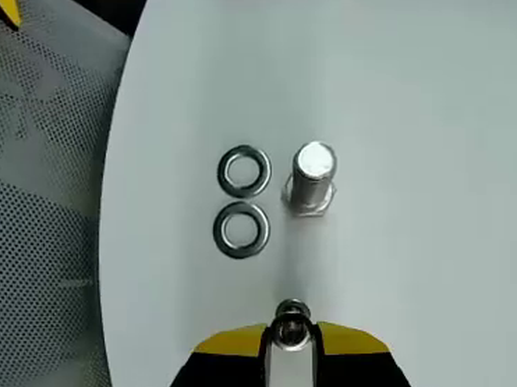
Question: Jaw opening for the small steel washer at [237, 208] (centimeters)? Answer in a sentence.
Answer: The width across the small steel washer at [237, 208] works out to 3.5 centimeters.

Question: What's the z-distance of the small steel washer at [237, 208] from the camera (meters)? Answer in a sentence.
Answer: The small steel washer at [237, 208] has a depth from the camera of 0.186 meters.

